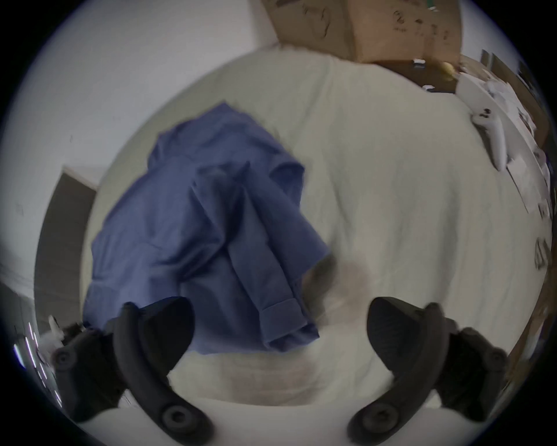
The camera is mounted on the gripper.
distance camera to the surface at (292,184):
143 millimeters
3D distance between the surface at (303,196) and the surface at (133,227):
252 millimeters
the surface at (303,196) camera distance:
138 millimeters
straight-line distance the surface at (354,310) to the surface at (300,146):
155 millimeters
the surface at (354,310) depth from viewpoint:
99 millimeters
the surface at (300,146) range from camera:
157 millimeters
